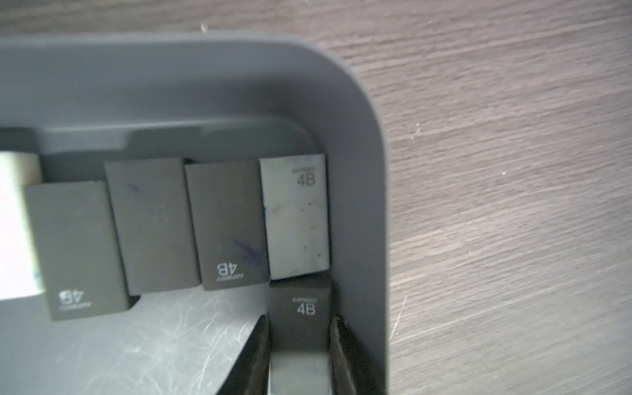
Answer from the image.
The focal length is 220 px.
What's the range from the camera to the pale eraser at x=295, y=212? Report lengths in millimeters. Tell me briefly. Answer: In this image, the depth of the pale eraser at x=295, y=212 is roughly 85 millimeters.
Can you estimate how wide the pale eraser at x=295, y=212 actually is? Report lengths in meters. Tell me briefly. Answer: A grasp on the pale eraser at x=295, y=212 requires a jaw opening of about 0.024 meters.
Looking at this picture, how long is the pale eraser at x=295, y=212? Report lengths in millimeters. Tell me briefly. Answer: Lengthwise, the pale eraser at x=295, y=212 comes in at around 44 millimeters.
